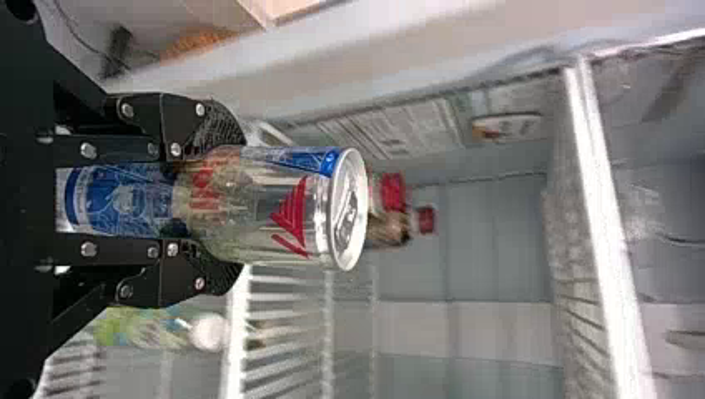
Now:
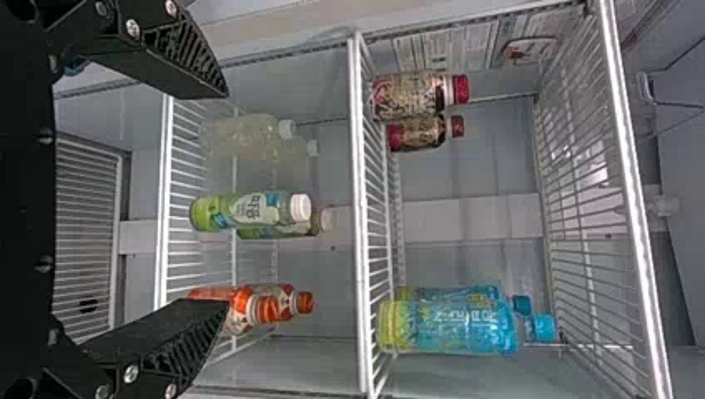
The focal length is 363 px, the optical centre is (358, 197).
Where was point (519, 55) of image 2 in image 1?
[495, 135]
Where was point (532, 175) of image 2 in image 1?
[545, 275]
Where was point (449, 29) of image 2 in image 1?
[382, 111]
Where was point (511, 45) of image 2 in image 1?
[477, 125]
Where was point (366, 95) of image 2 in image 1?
hidden
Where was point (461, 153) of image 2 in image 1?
[451, 245]
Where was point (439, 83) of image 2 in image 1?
hidden
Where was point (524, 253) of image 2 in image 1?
[535, 384]
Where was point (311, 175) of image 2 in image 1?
hidden
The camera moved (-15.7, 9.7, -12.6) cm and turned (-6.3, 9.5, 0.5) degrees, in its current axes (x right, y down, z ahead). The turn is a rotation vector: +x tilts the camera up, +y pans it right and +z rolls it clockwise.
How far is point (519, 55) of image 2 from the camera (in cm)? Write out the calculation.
In image 1: (495, 135)
Lens distortion: small
Without the rotation = (495, 135) rotated by (6.3, -9.5, -0.5) degrees = (431, 96)
Disparity in x = 431 - 519 = -88 px
Pixels from centre = 431 - 358 = 73 px
Depth = (focal length * move right - pixels from centre * move ahead) / disparity = (363 * (-15.7) - 73 * (-12.6)) / (-88) = (-5699.1 - (-919.8)) / (-88) = -4779.3 / (-88) = 54.3 cm
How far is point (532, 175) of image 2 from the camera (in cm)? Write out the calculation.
In image 1: (545, 275)
Lens distortion: small
Without the rotation = (545, 275) rotated by (6.3, -9.5, -0.5) degrees = (472, 229)
Disparity in x = 472 - 532 = -60 px
Pixels from centre = 472 - 358 = 114 px
Depth = (focal length * move right - pixels from centre * move ahead) / disparity = (363 * (-15.7) - 114 * (-12.6)) / (-60) = (-5699.1 - (-1436.4)) / (-60) = -4262.7 / (-60) = 71.0 cm
